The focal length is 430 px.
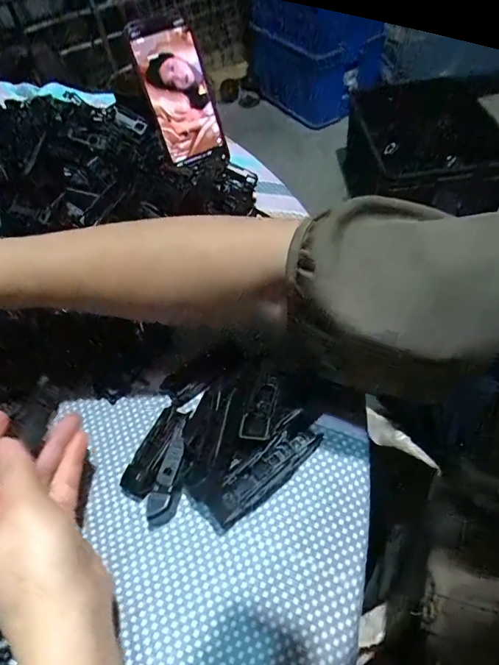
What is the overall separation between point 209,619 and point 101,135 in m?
0.43

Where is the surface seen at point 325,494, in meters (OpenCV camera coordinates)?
(0.050, 0.106, 0.282)

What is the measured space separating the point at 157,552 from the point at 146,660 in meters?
0.05

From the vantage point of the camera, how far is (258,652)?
0.23 meters

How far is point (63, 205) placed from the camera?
409mm

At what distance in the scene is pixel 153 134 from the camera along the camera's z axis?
0.47 meters

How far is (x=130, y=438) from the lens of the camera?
1.048 feet

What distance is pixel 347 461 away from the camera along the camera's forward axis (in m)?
0.29

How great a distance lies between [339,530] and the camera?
268mm

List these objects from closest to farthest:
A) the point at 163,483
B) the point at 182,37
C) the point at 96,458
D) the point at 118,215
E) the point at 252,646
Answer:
the point at 252,646
the point at 163,483
the point at 96,458
the point at 118,215
the point at 182,37

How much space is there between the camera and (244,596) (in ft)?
0.82

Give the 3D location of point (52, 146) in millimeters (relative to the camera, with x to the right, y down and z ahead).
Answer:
(-197, -186, 431)

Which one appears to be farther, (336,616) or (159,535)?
(159,535)

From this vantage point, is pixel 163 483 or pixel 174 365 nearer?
pixel 163 483

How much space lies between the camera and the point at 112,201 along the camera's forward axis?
0.41 m

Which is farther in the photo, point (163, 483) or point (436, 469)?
point (436, 469)

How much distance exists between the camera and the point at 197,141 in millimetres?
506

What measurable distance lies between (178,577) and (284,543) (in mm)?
67

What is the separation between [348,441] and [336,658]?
0.12 m

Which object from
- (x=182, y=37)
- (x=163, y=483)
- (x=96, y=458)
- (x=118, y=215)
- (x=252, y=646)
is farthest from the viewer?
(x=182, y=37)

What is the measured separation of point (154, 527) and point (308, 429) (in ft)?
0.40

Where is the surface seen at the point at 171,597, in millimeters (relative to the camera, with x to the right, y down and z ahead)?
(-46, 157, 255)

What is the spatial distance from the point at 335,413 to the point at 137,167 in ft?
1.02
